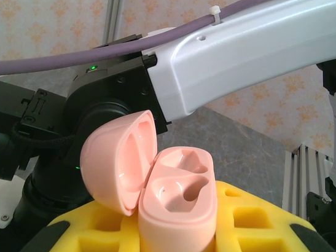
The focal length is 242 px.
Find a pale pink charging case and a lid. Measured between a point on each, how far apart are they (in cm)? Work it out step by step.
Pale pink charging case: at (179, 202), depth ≈ 6.8 cm
Lid: at (114, 170), depth ≈ 5.9 cm
Difference across the image ≈ 2.0 cm
Depth difference = 6.8 − 5.9 = 0.9 cm
Straight-line distance = √(difference across the image² + depth difference²) = √(2.0² + 0.9²) = 2.2 cm
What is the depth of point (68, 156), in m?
0.162
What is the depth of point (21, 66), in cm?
13.8
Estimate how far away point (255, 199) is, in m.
0.074
